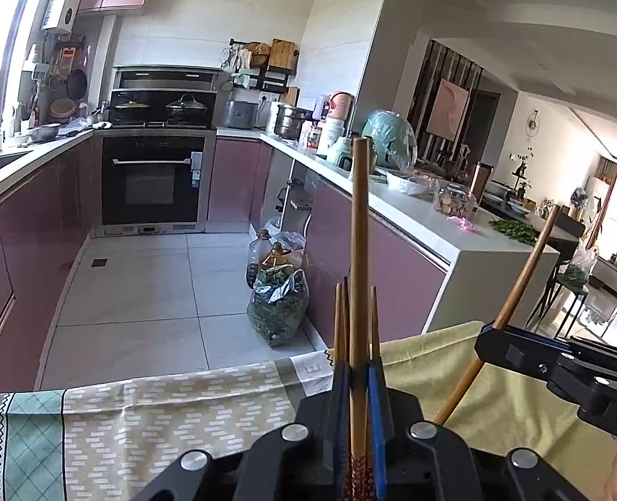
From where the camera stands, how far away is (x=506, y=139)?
12.477ft

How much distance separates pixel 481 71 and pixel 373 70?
2.734 meters

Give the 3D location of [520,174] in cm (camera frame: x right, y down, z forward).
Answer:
(311.2, -122.9, 408.9)

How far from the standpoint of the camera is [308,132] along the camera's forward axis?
1.950 metres

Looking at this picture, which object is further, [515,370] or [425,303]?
[425,303]

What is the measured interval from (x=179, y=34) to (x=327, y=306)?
2.456 m

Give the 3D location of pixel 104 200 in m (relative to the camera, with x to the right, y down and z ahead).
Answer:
(-1.468, -0.388, 2.005)

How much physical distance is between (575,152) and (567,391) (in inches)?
261.97

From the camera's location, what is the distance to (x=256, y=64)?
243.0 centimetres

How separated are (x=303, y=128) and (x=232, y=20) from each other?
1.356m

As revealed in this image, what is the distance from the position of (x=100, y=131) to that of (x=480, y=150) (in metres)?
4.373

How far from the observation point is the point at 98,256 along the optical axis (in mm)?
1886

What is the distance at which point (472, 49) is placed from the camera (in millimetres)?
2937

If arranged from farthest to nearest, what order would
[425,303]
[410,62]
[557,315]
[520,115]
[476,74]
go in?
1. [520,115]
2. [476,74]
3. [410,62]
4. [557,315]
5. [425,303]

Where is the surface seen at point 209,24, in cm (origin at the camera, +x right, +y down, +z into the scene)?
(-88.5, -187.3, 215.9)

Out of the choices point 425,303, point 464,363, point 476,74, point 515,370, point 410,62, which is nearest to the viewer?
point 515,370

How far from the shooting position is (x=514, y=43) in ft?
7.590

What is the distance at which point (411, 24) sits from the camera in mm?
1569

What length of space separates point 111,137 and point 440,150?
338.1cm

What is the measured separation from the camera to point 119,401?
289 mm

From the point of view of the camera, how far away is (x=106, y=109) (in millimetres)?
1947

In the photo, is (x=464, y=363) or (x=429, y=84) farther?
(x=429, y=84)

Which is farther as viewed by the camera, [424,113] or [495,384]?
[424,113]
